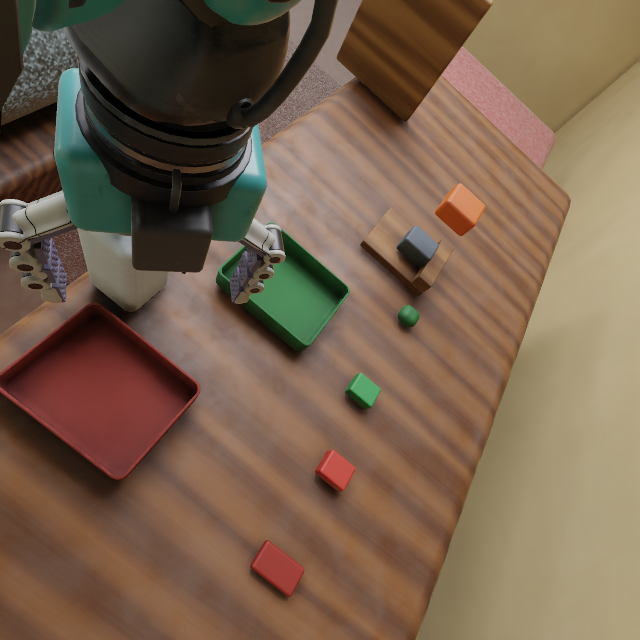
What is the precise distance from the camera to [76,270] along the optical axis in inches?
47.51

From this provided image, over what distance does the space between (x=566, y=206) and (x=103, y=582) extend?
1043mm

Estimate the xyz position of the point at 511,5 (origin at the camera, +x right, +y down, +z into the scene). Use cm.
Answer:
(116.8, -191.8, 237.4)

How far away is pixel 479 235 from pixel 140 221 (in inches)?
26.70

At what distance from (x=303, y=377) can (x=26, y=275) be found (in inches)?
11.87

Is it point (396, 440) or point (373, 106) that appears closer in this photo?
point (396, 440)

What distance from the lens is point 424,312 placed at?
1.942ft

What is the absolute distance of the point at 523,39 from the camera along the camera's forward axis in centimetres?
245.3

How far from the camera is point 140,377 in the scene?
1.315 feet

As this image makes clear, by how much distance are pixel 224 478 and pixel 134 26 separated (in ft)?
1.254

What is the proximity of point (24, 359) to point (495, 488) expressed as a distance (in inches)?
35.06

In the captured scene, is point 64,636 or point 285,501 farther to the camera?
point 285,501

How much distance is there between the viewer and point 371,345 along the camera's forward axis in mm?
532

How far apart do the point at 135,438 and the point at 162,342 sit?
0.102m

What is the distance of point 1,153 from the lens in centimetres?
101.6

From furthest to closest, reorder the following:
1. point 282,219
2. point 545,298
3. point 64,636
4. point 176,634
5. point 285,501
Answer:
point 545,298 → point 282,219 → point 285,501 → point 176,634 → point 64,636

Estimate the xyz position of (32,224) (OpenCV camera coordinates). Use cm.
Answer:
(-14.7, -4.9, 20.0)

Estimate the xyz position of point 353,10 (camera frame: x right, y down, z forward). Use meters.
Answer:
(0.210, -1.944, 2.446)

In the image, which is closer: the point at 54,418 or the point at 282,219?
the point at 54,418

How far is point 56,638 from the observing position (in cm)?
31.0

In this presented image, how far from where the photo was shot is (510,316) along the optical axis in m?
0.666

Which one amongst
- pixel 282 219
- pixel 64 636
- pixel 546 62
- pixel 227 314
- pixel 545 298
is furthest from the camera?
pixel 546 62

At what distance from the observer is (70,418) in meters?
0.364
